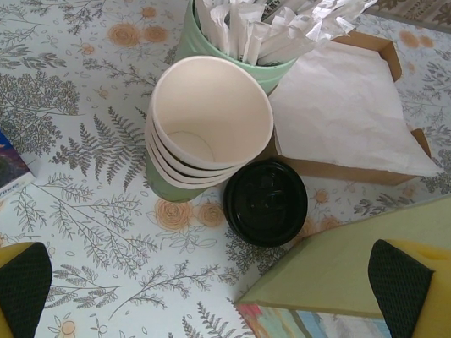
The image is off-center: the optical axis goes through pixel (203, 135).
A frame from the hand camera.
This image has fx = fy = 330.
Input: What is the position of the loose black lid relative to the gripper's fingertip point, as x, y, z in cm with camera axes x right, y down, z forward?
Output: (6.7, 3.8, 26.6)
